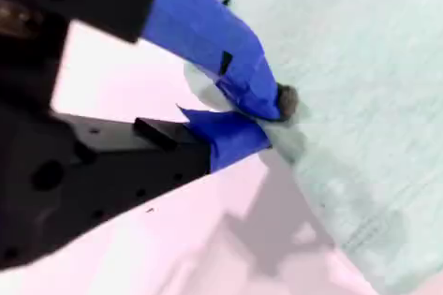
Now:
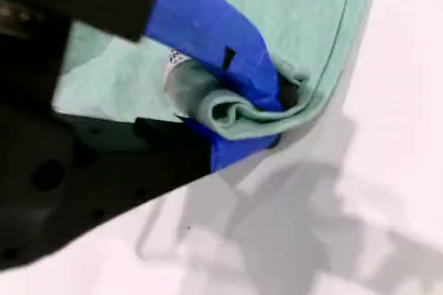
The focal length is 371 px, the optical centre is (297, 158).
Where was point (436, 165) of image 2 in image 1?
out of view
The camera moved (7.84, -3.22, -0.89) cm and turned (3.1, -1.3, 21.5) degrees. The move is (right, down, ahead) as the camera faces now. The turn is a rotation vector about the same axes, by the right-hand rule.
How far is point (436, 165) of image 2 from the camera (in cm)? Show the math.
Same point in image 1: out of view, so can't triangulate
Depth ~ 8.2 cm
